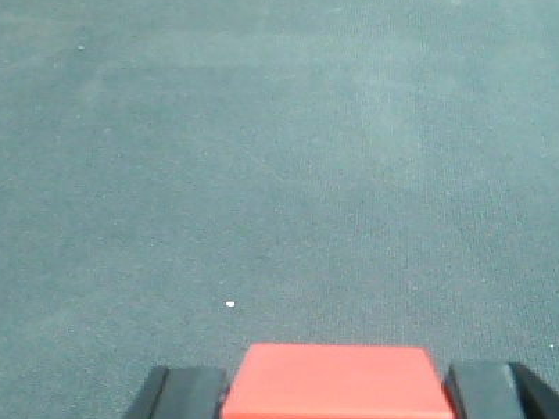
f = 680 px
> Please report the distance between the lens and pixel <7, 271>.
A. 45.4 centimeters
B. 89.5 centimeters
A
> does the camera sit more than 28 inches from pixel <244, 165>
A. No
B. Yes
A
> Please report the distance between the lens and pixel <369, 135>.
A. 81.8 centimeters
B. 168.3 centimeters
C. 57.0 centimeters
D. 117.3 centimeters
C
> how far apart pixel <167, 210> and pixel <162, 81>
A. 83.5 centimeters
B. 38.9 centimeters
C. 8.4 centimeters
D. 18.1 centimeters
D
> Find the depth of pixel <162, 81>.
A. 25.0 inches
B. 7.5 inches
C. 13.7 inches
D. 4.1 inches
A
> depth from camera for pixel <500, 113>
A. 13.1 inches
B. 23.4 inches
B
